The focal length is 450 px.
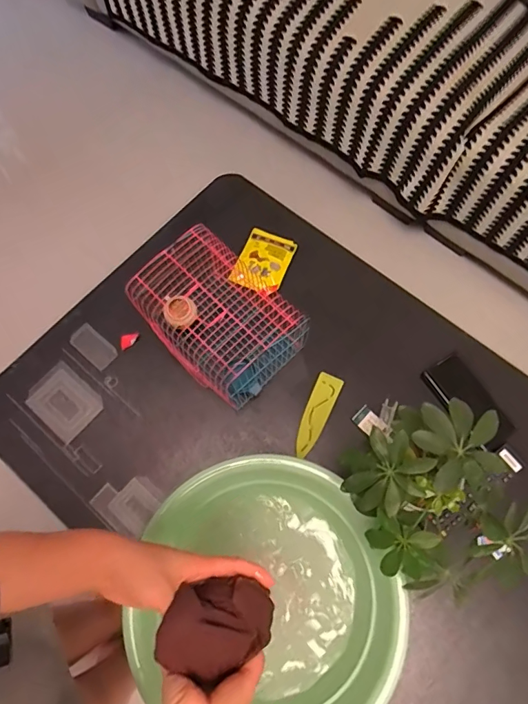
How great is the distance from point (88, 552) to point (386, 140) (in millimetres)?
1161

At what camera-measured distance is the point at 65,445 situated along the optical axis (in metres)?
0.755

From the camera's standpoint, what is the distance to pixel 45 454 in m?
0.760

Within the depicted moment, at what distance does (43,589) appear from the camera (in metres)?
0.369

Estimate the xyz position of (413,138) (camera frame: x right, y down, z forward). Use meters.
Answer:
(0.373, -0.531, 1.127)

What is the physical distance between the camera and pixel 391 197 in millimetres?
1308

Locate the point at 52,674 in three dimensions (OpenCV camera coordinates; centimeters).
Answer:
(-28.4, 43.3, 60.9)

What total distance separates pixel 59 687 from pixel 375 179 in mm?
1300

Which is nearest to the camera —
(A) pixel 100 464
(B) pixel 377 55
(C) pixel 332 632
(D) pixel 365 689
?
(D) pixel 365 689

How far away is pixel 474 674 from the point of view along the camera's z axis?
2.116 feet

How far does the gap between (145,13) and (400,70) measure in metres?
0.843

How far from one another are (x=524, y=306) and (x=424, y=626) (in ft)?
3.272

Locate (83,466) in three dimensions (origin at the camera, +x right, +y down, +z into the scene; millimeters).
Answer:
(-299, 188, 747)

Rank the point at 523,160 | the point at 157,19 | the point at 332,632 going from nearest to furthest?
the point at 332,632
the point at 523,160
the point at 157,19

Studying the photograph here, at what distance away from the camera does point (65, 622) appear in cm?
83.0

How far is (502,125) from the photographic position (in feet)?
3.465

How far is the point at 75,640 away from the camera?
2.702 feet

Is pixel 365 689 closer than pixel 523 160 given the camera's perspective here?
Yes

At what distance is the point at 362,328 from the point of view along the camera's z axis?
873 mm

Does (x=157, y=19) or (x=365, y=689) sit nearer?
(x=365, y=689)

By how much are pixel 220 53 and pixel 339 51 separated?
1.358 ft

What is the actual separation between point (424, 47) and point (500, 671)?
1299 mm

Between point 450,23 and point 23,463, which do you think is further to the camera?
point 450,23
